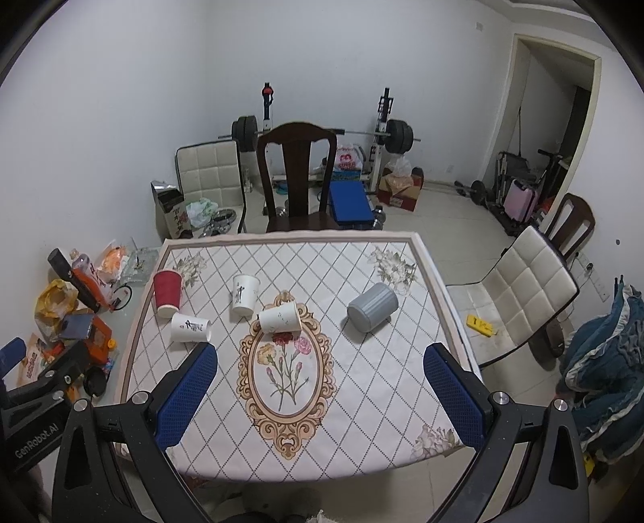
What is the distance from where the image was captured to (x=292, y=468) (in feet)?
1.19

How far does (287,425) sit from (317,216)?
3.898 feet

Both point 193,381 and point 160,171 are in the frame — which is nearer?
point 193,381

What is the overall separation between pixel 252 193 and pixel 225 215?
1.06 meters

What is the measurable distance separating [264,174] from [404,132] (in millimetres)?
1267

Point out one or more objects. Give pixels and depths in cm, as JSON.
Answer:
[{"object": "barbell rack", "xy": [387, 134], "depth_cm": 179.7}, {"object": "white padded chair", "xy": [527, 290], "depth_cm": 78.6}, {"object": "dark wooden chair", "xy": [298, 177], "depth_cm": 124.8}, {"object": "grey cup", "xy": [372, 307], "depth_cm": 53.3}]

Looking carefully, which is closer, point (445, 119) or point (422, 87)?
point (422, 87)

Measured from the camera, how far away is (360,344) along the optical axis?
0.55 metres

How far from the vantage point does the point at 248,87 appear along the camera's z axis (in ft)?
5.27

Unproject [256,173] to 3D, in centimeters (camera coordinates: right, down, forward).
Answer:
(-63.5, -99.5, 229.4)

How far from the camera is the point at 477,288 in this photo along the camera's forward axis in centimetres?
104.6

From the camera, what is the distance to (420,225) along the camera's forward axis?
2.06 meters

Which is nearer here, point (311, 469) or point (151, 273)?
point (311, 469)

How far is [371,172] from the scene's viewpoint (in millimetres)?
2168

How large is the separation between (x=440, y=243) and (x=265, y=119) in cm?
177.6

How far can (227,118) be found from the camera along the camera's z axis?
1.78 meters

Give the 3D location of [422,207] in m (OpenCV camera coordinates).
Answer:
(1.007, -0.650, 2.260)

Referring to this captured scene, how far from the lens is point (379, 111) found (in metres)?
1.74
